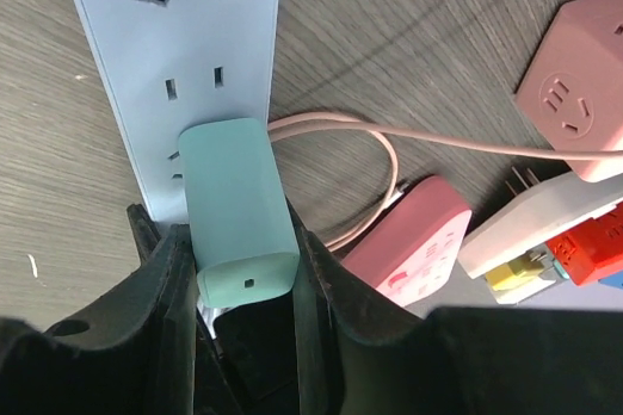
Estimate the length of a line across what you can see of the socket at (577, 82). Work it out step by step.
Physical span ≈ 6.5 cm
Edges: (577, 0), (577, 149)
Span in the image = 149 − 0 = 149 px
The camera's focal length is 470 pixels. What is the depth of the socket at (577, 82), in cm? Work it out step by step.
Distance from the camera = focal length × physical span / span in the image = 470 × 6.5 / 149 = 20.5 cm
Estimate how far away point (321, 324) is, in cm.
9.3
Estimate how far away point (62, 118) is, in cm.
16.5
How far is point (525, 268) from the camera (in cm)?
48.0
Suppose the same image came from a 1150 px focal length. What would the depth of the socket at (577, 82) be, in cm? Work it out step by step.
Distance from the camera = focal length × physical span / span in the image = 1150 × 6.5 / 149 = 50.2 cm
